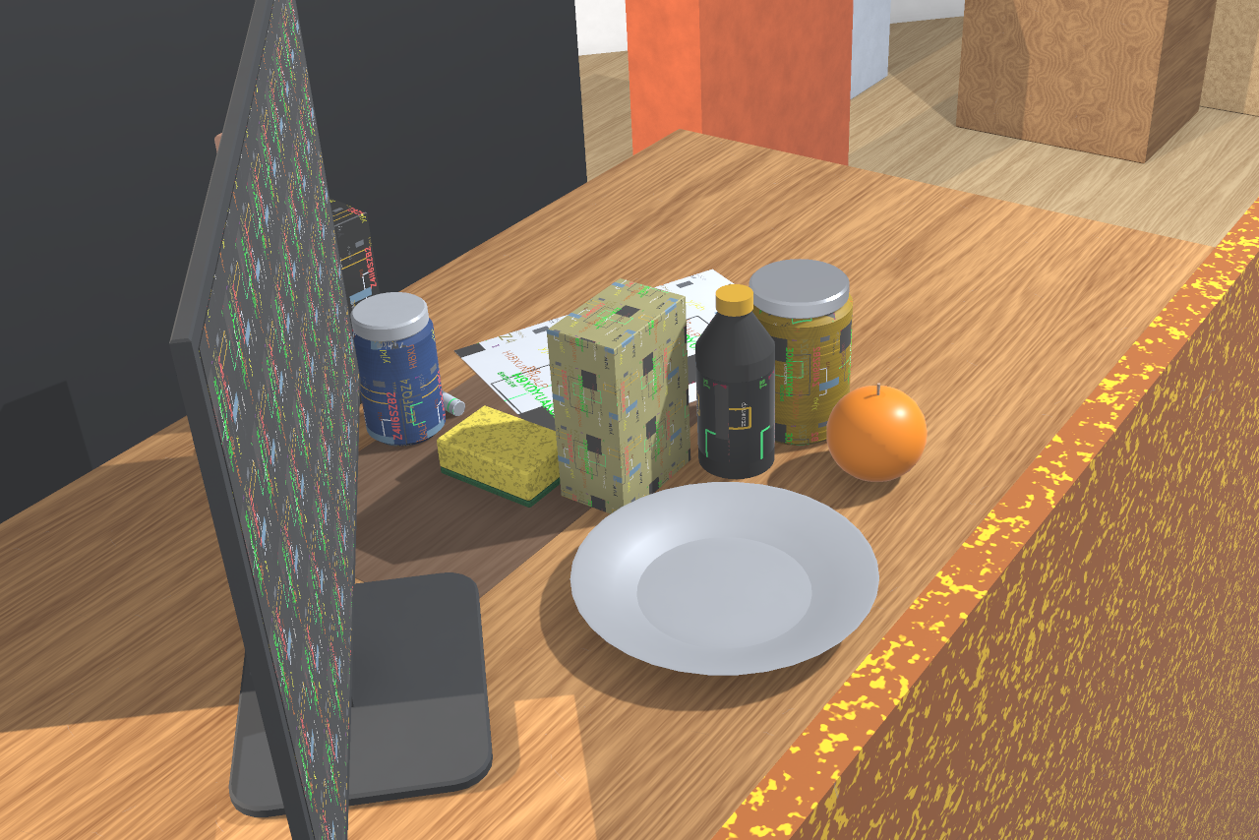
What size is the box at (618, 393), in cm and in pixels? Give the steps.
Real size ≈ 17.9 cm
Edge pixels: (615, 281), (622, 506)
Size in pixels = √((622 − 615)² + (506 − 281)²) = 225 px
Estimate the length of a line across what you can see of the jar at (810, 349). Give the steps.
Real size ≈ 15.6 cm
Edge pixels: (794, 259), (826, 440)
Size in pixels = √((826 − 794)² + (440 − 259)²) = 184 px
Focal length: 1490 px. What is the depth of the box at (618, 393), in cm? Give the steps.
Depth = focal length × real size / size in pixels = 1490 × 17.9 / 225 = 118.5 cm
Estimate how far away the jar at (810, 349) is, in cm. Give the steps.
Depth = focal length × real size / size in pixels = 1490 × 15.6 / 184 = 126.3 cm
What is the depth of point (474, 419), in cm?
126.7
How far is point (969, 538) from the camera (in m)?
0.579
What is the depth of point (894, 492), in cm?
120.8
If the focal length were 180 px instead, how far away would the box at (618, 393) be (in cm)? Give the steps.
Depth = focal length × real size / size in pixels = 180 × 17.9 / 225 = 14.3 cm
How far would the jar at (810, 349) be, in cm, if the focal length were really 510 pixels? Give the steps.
Depth = focal length × real size / size in pixels = 510 × 15.6 / 184 = 43.2 cm
